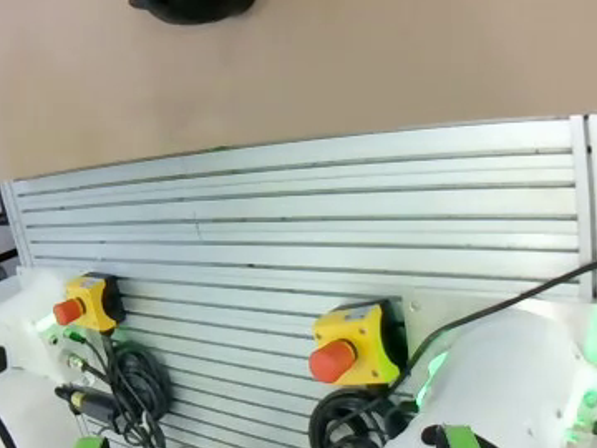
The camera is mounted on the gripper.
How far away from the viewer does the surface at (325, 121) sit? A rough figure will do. It's 18 in away.
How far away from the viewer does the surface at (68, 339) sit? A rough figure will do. It's 38 in away.
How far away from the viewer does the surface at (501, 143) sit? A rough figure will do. It's 21 in away.
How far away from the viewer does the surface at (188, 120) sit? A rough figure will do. It's 21 in away.
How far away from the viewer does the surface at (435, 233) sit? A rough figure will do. It's 23 in away.
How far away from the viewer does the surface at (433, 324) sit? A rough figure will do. It's 24 in away.
